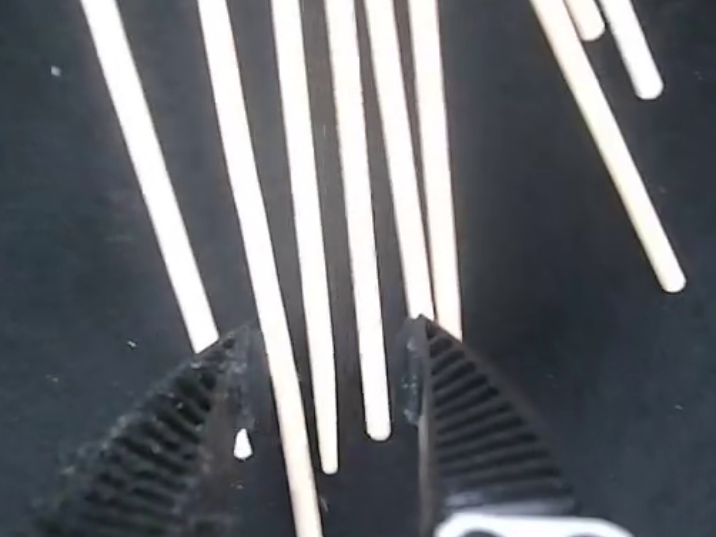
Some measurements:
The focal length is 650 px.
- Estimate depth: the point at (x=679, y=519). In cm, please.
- 20.6 centimetres
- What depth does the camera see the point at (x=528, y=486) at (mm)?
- 87 millimetres
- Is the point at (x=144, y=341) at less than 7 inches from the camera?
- yes
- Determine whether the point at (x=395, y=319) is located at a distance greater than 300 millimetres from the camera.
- no
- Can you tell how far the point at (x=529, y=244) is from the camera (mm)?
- 165 millimetres
